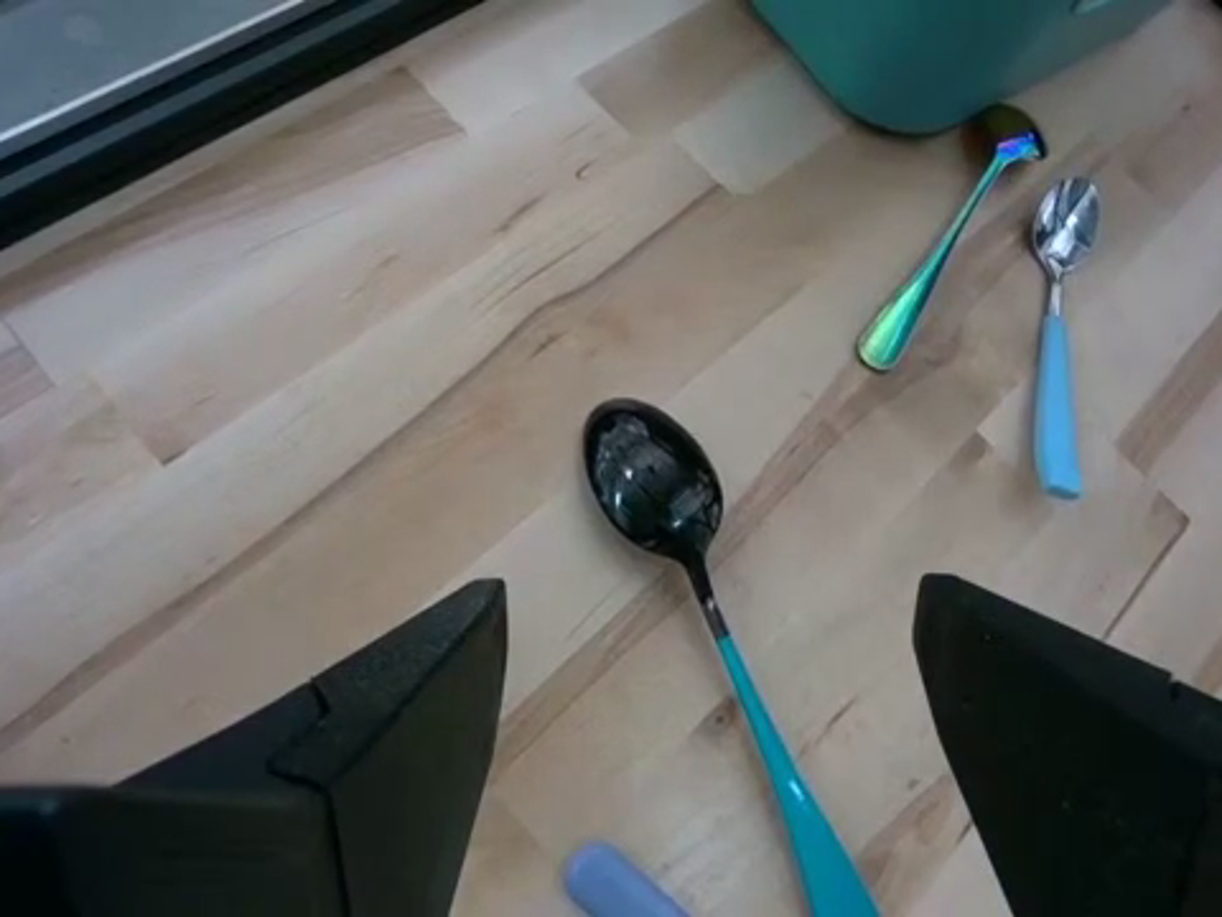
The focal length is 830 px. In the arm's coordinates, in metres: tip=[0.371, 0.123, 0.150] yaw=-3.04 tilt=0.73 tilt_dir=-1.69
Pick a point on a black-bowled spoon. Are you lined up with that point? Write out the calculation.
Black-bowled spoon: at (650, 477)
Spot straight below the gripper: (572, 707)
Gap right in the image: about 0.023 m
Gap up in the image: about 0.074 m
Image right, in the arm's axes = (cos(yaw), sin(yaw)) = (cos(-3.04), sin(-3.04)) = (-0.995, -0.101)
Image up, in the arm's axes = (-sin(yaw), cos(yaw)) = (0.101, -0.995)
Move = gap right * image right + gap up * image up = 0.023 * (-0.995, -0.101) + 0.074 * (0.101, -0.995) = (-0.015, -0.076) m
Target = tip + move = (0.371, 0.123) + (-0.015, -0.076) = (0.356, 0.047) m
Distance to move = sqrt((-0.015)^2 + (-0.076)^2) = 0.077 m
Lined up (within 0.02 m)? 0.077 >= 0.02, so no
